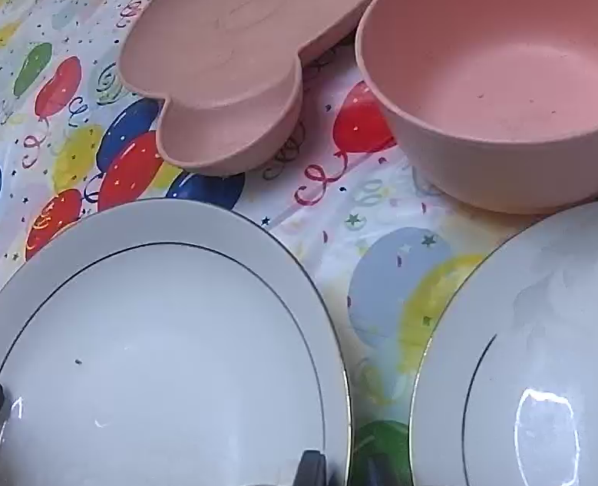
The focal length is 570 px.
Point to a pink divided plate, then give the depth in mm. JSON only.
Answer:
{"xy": [282, 16], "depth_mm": 321}

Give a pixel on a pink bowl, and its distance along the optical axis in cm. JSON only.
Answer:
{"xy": [513, 64], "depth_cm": 23.5}

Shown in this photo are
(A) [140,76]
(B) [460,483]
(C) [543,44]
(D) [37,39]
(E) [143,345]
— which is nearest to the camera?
(B) [460,483]

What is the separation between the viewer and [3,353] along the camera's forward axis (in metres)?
0.210

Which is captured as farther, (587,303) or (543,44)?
(543,44)

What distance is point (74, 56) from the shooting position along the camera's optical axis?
1.219 ft

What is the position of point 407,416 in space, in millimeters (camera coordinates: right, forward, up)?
(37, 186, -59)

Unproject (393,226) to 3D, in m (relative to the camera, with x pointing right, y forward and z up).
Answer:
(0.037, 0.225, 0.007)

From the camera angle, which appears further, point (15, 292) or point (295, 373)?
point (15, 292)

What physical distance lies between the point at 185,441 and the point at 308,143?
146 millimetres

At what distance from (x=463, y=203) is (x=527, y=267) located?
0.043 meters

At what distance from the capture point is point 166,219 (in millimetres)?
199

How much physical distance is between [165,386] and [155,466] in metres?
0.028

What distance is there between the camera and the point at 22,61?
44.9 cm

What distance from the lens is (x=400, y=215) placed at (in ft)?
0.741

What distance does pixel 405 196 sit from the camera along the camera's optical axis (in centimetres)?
22.9

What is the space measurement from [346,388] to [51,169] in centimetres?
27.4

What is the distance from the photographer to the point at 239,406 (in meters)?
0.175

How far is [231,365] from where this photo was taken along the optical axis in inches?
7.11
